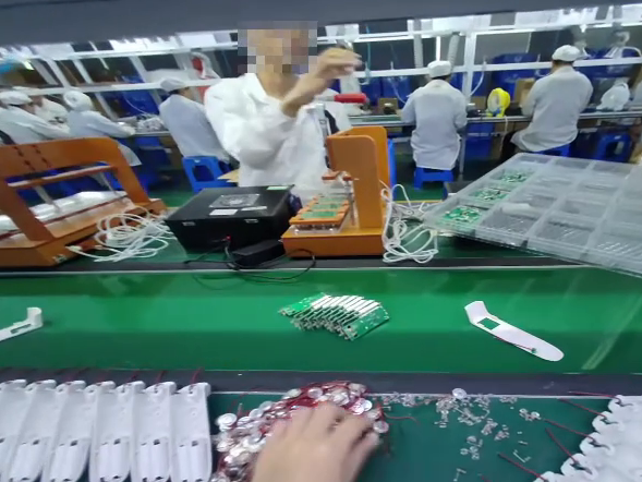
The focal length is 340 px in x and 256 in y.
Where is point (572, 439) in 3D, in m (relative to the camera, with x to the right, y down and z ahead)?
(0.235, 0.248, 0.237)

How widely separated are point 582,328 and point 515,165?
56.2 cm

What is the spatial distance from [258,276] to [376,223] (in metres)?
0.27

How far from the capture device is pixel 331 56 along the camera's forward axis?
0.74 m

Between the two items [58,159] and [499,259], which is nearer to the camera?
[499,259]

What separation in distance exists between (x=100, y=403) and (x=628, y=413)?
0.58 meters

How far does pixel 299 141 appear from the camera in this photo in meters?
1.18

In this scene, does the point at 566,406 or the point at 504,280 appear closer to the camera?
the point at 566,406

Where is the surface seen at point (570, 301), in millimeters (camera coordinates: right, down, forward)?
(501, 154, 577)

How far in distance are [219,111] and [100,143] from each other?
11.93 inches

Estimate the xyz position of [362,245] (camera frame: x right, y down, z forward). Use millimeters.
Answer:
(84, 11, 679)

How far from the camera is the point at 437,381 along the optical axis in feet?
1.14

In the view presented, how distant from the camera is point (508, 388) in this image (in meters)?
0.32

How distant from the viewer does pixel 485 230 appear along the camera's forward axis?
0.54 metres

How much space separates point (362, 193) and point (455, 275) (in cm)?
33.7

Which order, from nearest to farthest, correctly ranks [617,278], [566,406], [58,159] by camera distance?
[566,406]
[617,278]
[58,159]

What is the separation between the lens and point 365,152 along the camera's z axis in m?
0.64

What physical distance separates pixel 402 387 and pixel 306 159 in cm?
106.8

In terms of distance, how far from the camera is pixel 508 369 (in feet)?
1.14

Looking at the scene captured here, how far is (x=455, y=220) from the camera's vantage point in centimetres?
59.0

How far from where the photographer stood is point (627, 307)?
52.6 cm

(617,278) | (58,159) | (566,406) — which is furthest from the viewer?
(58,159)
